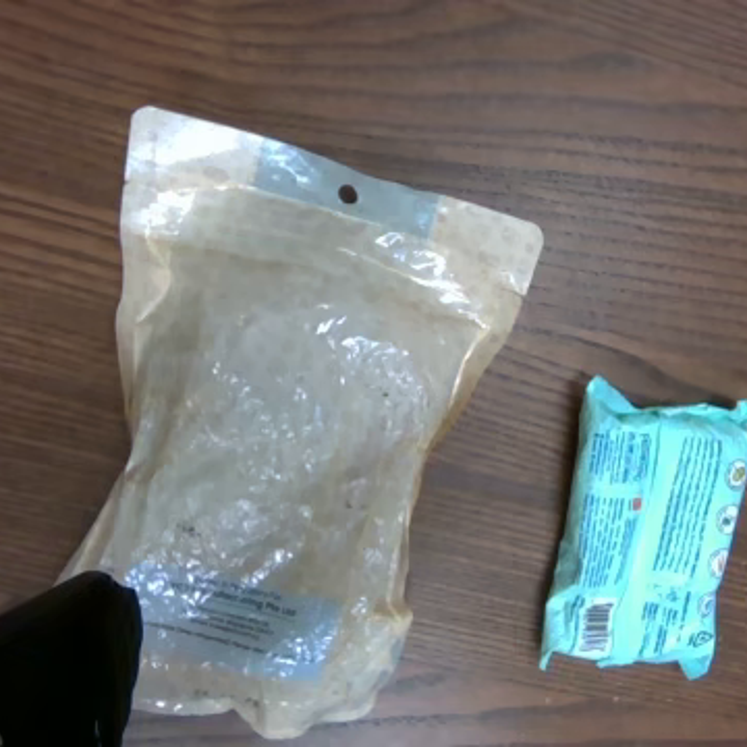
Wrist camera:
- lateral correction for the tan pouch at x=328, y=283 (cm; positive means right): -4.4
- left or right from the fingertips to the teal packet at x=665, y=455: right
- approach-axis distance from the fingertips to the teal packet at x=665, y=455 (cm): 16.2
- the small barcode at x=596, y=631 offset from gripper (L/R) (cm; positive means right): 6.4
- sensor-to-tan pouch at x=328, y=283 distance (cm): 25.0
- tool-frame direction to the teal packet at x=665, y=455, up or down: down
